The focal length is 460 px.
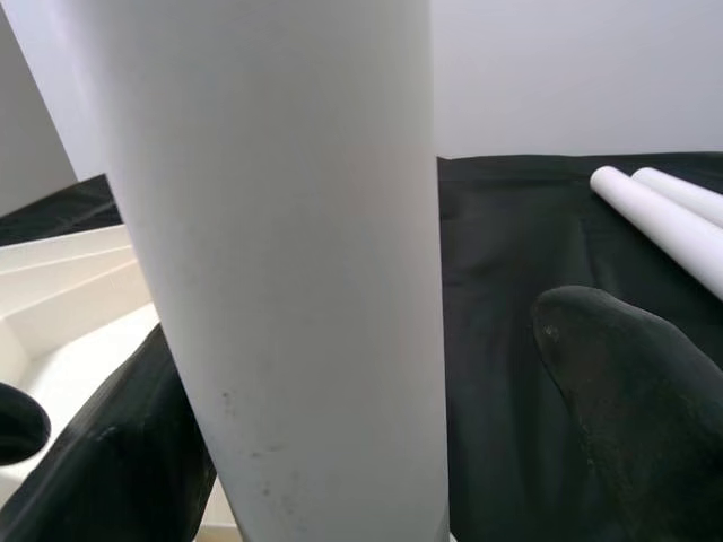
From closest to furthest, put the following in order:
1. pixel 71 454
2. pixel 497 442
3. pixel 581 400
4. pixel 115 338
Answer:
pixel 71 454, pixel 581 400, pixel 497 442, pixel 115 338

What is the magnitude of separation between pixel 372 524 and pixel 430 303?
3.4 cm

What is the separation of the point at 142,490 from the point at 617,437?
6.7 cm

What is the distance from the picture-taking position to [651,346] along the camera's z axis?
2.67 inches

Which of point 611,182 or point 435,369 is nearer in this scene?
point 435,369

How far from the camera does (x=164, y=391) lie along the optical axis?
0.202 ft

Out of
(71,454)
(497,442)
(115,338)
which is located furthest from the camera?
(115,338)

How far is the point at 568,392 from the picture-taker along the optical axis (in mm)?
83

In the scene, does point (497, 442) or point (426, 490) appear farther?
point (497, 442)

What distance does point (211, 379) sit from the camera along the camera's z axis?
5.8 centimetres

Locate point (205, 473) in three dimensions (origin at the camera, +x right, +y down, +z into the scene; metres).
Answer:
(-0.022, 0.030, 0.067)

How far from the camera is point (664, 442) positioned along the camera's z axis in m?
0.06

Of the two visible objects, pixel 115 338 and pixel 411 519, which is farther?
pixel 115 338

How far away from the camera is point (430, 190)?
57mm

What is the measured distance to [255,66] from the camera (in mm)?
42

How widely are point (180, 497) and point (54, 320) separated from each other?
350mm

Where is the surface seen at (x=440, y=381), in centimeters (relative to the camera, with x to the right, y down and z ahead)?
(1.2, 1.7, 6.7)

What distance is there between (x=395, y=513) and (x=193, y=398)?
0.110 feet

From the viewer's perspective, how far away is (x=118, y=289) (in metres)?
0.38

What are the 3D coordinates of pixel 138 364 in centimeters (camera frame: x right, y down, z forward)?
(-3.1, 1.4, 6.6)

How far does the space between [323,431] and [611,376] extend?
4.6 cm

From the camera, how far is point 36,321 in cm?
34.0
